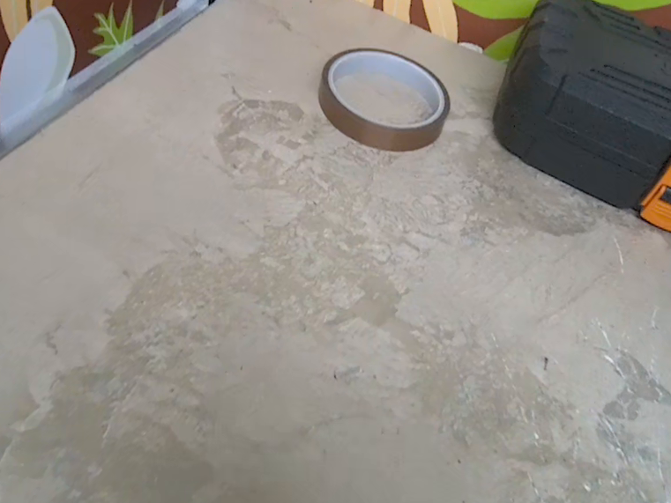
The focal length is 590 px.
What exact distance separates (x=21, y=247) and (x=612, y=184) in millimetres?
345

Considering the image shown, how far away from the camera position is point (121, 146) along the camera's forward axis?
0.343 metres

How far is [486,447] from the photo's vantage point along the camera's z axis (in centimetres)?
26.9

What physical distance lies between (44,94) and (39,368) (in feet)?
0.785

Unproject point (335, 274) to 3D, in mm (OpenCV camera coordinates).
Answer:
(0, 10, 313)

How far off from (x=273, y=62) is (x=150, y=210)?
0.160m

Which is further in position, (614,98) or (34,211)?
(614,98)

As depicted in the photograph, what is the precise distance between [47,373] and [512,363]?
21.5cm

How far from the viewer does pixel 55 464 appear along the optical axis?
0.232m

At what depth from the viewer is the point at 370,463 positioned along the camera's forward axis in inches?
10.03

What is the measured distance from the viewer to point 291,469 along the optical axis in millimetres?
247

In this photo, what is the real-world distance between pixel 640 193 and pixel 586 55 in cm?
9.0

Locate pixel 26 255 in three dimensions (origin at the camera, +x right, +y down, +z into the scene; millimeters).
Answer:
(-148, 1, 286)

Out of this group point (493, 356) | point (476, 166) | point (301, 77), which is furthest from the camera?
point (301, 77)

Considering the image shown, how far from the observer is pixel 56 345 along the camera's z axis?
26.2 cm

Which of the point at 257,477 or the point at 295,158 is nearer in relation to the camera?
the point at 257,477

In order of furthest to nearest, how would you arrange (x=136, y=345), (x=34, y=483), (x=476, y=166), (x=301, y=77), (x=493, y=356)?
(x=301, y=77) > (x=476, y=166) > (x=493, y=356) > (x=136, y=345) > (x=34, y=483)

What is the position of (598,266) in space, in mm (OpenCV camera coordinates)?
(158, 7, 353)

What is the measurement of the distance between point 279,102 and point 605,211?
227 millimetres

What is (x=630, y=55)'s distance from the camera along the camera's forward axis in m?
0.387

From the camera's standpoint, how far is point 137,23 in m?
0.484

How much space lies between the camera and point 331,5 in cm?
49.2

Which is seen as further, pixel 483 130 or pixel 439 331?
pixel 483 130
